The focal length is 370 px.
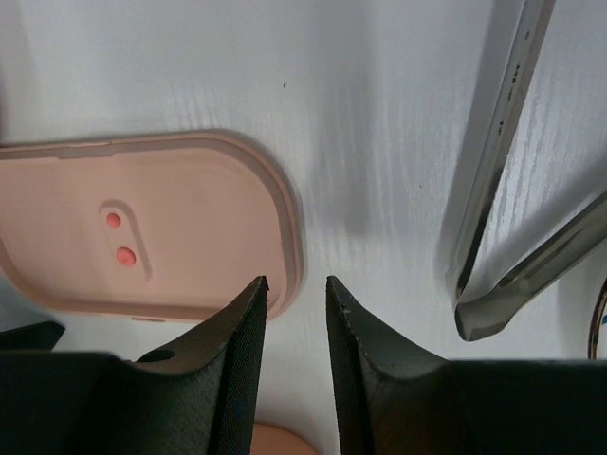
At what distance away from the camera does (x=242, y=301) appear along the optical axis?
0.369ft

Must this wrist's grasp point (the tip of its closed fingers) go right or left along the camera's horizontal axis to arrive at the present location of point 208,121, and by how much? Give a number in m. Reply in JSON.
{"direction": "left", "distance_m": 0.038}

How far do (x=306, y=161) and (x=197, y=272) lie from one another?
87 millimetres

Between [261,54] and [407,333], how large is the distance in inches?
5.66

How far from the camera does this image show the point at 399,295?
0.176 meters

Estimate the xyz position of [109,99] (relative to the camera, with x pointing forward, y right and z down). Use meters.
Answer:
(0.167, -0.088, -0.060)

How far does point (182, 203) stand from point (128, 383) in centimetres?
15.2

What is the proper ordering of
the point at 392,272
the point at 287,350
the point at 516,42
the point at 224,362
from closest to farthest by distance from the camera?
the point at 224,362 < the point at 516,42 < the point at 392,272 < the point at 287,350

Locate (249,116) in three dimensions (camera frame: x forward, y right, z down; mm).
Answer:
(156, -23, -48)

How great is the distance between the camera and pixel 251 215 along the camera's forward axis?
0.175m

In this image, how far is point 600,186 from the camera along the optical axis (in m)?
0.137

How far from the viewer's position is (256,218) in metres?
0.176

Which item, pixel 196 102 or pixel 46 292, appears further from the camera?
pixel 46 292

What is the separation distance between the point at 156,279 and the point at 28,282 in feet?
0.311

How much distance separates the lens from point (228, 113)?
0.158 m

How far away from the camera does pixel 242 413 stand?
8.7 centimetres

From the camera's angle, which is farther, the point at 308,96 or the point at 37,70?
the point at 37,70

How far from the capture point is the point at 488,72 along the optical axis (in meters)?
0.130

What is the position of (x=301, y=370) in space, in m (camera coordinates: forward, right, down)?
(0.212, -0.001, 0.080)

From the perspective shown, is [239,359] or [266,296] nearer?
[239,359]

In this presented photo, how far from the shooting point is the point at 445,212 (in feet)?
0.508

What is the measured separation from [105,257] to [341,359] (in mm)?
167

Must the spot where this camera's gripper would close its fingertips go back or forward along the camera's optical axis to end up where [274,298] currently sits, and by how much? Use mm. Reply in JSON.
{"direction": "forward", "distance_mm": 45}

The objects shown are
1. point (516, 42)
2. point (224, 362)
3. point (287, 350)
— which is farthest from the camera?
point (287, 350)

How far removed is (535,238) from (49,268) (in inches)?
10.22

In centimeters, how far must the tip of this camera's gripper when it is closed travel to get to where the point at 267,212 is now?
3.9

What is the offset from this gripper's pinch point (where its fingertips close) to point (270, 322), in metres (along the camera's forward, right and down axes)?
(0.053, -0.014, 0.030)
